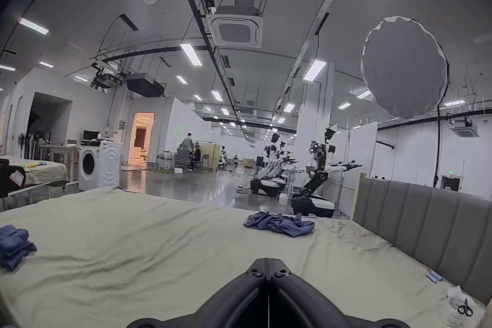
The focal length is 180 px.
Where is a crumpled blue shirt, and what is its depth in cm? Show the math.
Position in the image: (278, 224)
Edges: (246, 220), (313, 229)
Size in pixels = sqrt((313 - 246)**2 + (229 - 220)**2) = 68 px
Real size ~ 34.9 cm
Distance = focal length * real size / size in pixels = 180 * 34.9 / 68 = 92.4 cm
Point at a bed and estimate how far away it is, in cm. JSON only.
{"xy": [162, 271], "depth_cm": 38.1}
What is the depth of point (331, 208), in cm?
267.9
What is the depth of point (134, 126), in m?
5.87
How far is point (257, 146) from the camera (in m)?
7.49
